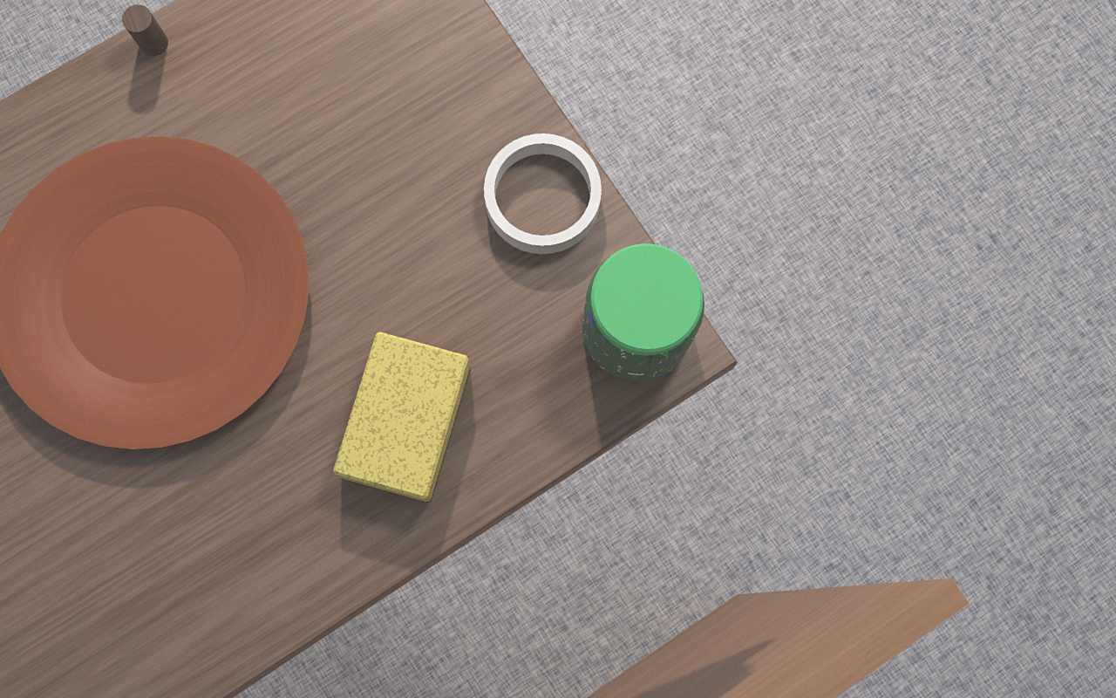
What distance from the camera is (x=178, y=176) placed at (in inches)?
38.94

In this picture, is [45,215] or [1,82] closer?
[45,215]

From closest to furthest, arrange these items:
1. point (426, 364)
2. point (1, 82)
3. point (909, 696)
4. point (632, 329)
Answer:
point (632, 329) → point (426, 364) → point (909, 696) → point (1, 82)

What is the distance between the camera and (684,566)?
1771mm

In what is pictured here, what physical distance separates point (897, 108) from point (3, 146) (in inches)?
53.01

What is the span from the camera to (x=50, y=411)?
0.94 meters

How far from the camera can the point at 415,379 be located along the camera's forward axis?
93.1cm

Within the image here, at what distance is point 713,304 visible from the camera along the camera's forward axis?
185.0 cm

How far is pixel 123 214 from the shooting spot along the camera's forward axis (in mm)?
990

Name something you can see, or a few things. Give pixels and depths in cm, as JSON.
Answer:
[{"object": "sponge", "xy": [403, 417], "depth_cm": 92.5}, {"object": "jar", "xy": [642, 311], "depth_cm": 87.7}]

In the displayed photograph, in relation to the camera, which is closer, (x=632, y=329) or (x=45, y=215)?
(x=632, y=329)

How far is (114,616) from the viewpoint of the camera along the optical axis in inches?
36.63

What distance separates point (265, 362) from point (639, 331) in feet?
0.96

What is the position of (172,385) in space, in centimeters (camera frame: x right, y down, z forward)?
(-29.7, 2.8, 96.1)

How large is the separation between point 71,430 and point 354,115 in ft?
1.08

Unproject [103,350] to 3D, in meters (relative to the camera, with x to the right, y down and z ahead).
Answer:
(-0.353, 0.001, 0.967)

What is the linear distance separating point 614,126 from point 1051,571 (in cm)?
90.9

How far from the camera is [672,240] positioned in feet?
6.13
